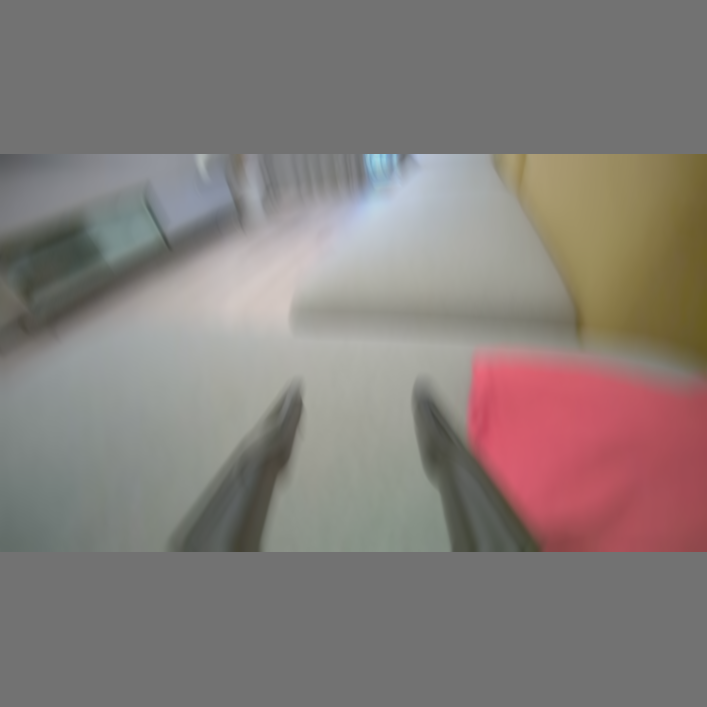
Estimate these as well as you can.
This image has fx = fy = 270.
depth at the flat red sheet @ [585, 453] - 17.0 centimeters
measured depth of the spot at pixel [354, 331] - 41.2 centimeters
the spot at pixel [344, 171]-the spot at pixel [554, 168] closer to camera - the spot at pixel [554, 168]
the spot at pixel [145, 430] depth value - 28.8 centimeters
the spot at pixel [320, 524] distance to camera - 19.7 centimeters
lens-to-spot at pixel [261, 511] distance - 6.7 centimeters
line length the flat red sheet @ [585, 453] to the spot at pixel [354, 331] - 30.6 centimeters
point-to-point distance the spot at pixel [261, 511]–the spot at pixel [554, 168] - 104.3 centimeters
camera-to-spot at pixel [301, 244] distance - 195.2 centimeters
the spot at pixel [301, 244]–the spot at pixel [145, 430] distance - 194.8 centimeters
